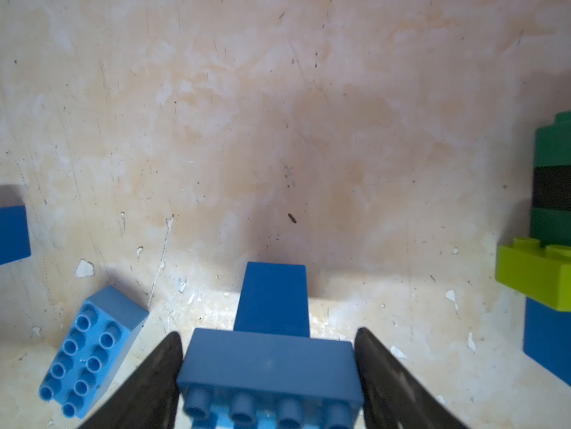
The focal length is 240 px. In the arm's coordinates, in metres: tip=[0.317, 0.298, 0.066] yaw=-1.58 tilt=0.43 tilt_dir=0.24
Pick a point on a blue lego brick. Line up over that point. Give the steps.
Blue lego brick: pixel (109, 319)
Going straight down, the gripper lands at: (268, 343)
Offset right in the picture ≈ -0.093 m
Offset up in the picture ≈ -0.010 m, ignoring height (the point only appears above the landing spot because of the viewpoint)
Picture right, in the arm's axes = (cos(yaw), sin(yaw)) = (cos(-1.58), sin(-1.58)) = (-0.009, -1.000)
Picture up, in the arm's axes = (-sin(yaw), cos(yaw)) = (1.000, -0.009)
Move = offset right × picture right + offset up × picture up = -0.093 × (-0.009, -1.000) + (-0.010) × (1.000, -0.009) = (-0.009, 0.093) m
New position = tip + move = (0.317, 0.298) + (-0.009, 0.093) = (0.308, 0.391) m
Length of the move = √((-0.009)² + 0.093²) = 0.093 m
Lined up to begin with (within 0.02 m)? 0.093 ≥ 0.02, so no
